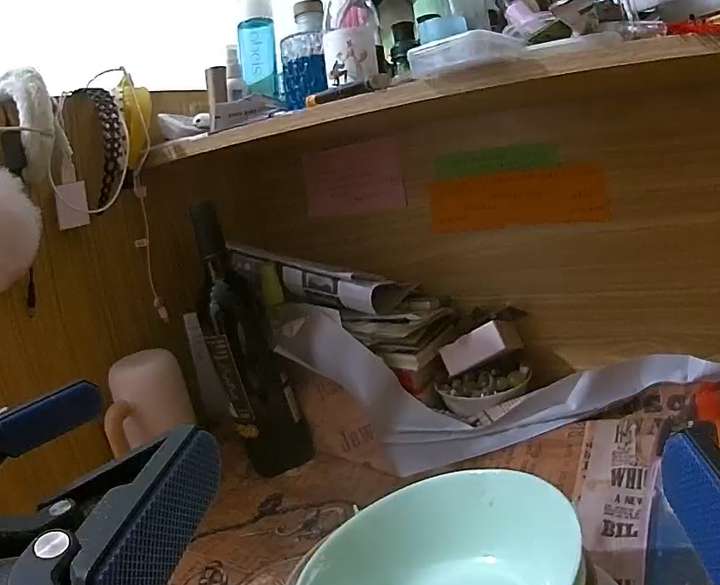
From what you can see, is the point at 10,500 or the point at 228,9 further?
the point at 228,9

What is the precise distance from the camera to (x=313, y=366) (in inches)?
21.79

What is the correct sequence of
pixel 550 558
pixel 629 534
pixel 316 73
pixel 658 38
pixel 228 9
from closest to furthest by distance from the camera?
pixel 550 558 → pixel 658 38 → pixel 629 534 → pixel 316 73 → pixel 228 9

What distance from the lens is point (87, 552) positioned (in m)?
0.072

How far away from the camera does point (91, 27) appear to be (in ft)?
2.966

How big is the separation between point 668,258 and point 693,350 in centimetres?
10.7

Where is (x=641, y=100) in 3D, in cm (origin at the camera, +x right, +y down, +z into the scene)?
(27.4, -19.2, 44.7)

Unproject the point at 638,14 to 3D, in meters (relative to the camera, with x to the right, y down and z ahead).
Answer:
(0.177, -0.185, 0.277)

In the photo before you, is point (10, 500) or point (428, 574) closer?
point (428, 574)

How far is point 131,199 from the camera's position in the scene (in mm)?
552

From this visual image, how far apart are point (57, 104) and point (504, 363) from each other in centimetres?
55.6

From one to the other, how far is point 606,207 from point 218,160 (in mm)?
476

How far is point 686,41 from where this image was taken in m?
0.248

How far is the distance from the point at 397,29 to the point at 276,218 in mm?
357

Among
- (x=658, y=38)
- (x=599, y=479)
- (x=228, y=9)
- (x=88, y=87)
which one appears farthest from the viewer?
(x=228, y=9)

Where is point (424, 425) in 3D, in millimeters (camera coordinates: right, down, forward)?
(65, 139, 538)

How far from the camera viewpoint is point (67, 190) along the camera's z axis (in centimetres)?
47.0

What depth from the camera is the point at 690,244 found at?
460 millimetres

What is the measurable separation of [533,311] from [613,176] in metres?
0.176

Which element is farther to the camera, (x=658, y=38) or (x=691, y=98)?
(x=691, y=98)

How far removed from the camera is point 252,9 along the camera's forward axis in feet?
1.755

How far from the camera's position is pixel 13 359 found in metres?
0.438

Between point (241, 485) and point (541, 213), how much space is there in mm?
436
